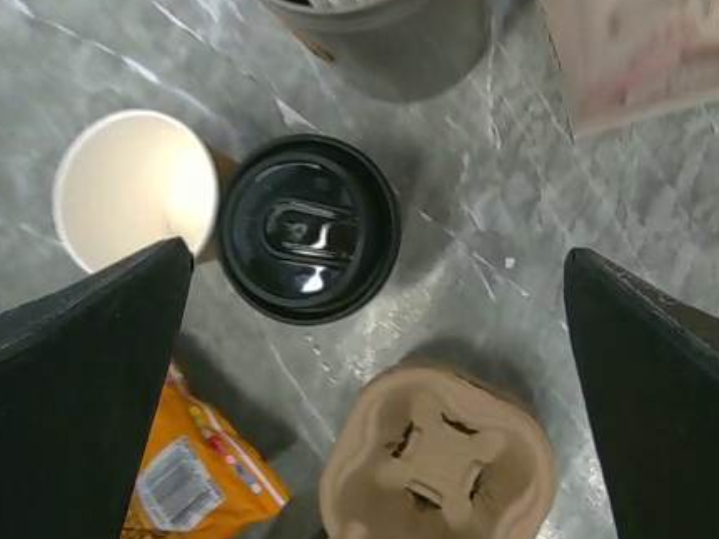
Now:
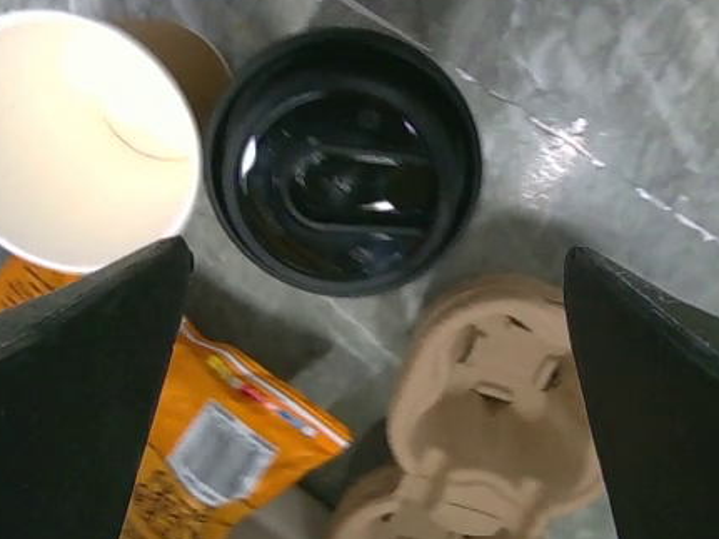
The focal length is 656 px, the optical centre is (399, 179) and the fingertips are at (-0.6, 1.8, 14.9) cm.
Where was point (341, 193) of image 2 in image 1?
[298, 234]
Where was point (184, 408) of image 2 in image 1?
[161, 437]
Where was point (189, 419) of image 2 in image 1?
[162, 447]
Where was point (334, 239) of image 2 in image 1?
[287, 266]
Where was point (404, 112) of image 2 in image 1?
[343, 180]
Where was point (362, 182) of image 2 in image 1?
[311, 228]
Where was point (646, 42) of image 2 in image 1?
[559, 201]
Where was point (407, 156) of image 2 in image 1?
[342, 210]
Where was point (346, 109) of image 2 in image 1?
[308, 176]
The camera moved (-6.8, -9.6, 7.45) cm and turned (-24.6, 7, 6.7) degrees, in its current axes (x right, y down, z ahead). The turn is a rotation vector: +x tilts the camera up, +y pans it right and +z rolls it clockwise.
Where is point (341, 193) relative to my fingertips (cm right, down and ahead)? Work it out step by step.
Same point in image 1: (298, 234)
Lens distortion: small
With the camera's turn undone = (298, 234) rotated by (24.6, -7, -6.7) degrees = (195, -41)
Disparity in y = -41 - 193 = -234 px
Pixels from centre = -41 - 179 = -220 px
Depth = (focal length * move down - pixels from centre * move ahead) / disparity = (656 * (-9.6) - (-220) * 7.45) / (-234) = (-6297.6 - (-1639)) / (-234) = -4658.6 / (-234) = 19.9 cm
Right of the camera = (x - centre x) * depth / focal length = (341 - 399) * 19.9 / 656 = -1.8 cm
Down from the camera = (y - centre y) * depth / focal length = (193 - 179) * 19.9 / 656 = 0.4 cm
Offset = (right, down, depth) - fingertips = (-1.8, 0.4, 19.9) - (-0.6, 1.8, 14.9) = (-1.2, -1.4, 5.0) cm
Would closing now pinch that exact spot? no
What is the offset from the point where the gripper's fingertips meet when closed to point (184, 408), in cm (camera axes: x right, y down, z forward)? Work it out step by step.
Same point in image 1: (161, 437)
Lens distortion: small
With the camera's turn undone = (161, 437) rotated by (24.6, -7, -6.7) degrees = (103, 178)
Disparity in y = 178 - 408 = -230 px
Pixels from centre = 178 - 179 = -1 px
Depth = (focal length * move down - pixels from centre * move ahead) / disparity = (656 * (-9.6) - (-1) * 7.45) / (-230) = (-6297.6 - (-7.45)) / (-230) = -6290.15 / (-230) = 27.3 cm
Right of the camera ≈ -9.1 cm
Down from the camera ≈ 9.6 cm
Offset = (right, down, depth) - fingertips = (-9.1, 9.6, 27.3) - (-0.6, 1.8, 14.9) = (-8.5, 7.8, 12.4) cm
Would closing now pinch that exact spot? no
